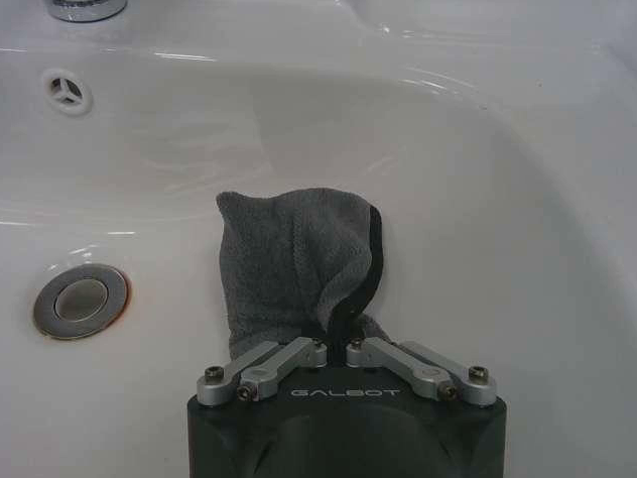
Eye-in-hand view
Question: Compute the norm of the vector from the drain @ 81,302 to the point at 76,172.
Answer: 9.8 cm.

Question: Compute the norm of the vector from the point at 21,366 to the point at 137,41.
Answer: 22.3 cm.

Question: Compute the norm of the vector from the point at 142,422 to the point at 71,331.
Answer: 8.7 cm.

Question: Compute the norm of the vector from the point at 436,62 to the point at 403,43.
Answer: 2.5 cm.

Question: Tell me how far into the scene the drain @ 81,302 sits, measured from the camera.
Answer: 28.5 cm.

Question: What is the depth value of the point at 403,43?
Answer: 24.6 cm.

